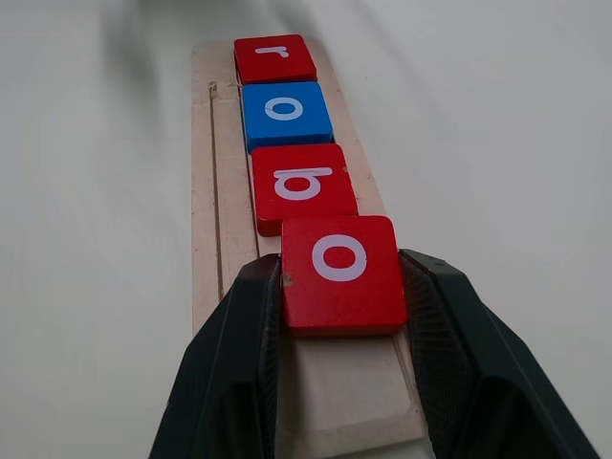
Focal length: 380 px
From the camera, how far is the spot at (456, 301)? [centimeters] 7.2 centimeters from the camera.
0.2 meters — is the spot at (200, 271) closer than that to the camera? Yes.
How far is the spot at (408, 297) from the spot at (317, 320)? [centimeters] Just about 2.3 centimeters.
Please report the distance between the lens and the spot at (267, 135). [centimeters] About 12.3 centimeters.
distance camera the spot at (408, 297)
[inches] Estimated at 3.5 inches.
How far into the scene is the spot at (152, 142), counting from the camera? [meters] Estimated at 0.144 meters.
